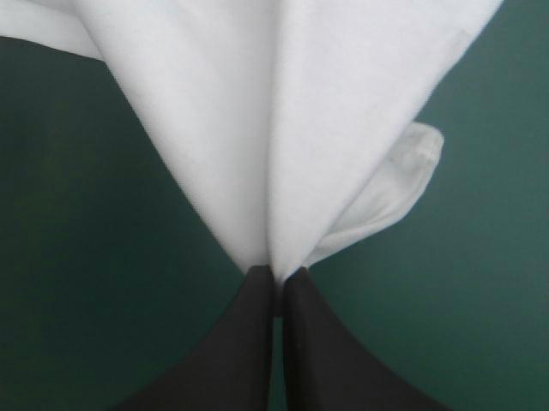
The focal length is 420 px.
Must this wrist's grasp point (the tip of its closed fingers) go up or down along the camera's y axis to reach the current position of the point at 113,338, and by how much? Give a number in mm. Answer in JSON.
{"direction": "down", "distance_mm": 53}

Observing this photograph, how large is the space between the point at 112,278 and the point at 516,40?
0.236 metres

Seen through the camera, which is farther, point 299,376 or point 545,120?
point 545,120

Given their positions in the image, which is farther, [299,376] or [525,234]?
[525,234]

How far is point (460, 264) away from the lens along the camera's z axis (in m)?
0.216

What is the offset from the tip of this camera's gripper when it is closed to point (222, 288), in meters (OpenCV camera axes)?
(-0.029, 0.023, 0.106)

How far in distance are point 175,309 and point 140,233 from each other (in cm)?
4.6

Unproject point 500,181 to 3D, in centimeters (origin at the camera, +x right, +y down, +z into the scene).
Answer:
(11.0, -0.2, 20.8)

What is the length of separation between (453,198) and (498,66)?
6.5cm

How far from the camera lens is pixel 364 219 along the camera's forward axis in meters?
0.205

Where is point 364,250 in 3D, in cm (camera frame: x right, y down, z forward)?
(4.7, 3.4, 21.9)

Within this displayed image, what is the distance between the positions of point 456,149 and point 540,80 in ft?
0.158

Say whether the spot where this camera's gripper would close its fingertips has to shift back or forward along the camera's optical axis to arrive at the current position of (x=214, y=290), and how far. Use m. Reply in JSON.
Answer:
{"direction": "forward", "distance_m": 0.107}

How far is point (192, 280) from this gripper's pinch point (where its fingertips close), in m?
0.118

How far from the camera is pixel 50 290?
23.7 centimetres

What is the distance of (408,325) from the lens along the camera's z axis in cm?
22.3

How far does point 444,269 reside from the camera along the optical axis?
21.7 centimetres

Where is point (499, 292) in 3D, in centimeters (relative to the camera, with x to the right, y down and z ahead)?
(11.4, 5.4, 21.6)

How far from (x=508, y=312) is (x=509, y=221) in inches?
1.88

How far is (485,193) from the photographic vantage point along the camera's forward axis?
0.209 metres

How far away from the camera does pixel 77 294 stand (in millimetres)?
236

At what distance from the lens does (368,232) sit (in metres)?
0.206

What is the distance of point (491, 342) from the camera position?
0.220 metres

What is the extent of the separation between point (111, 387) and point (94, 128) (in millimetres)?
146
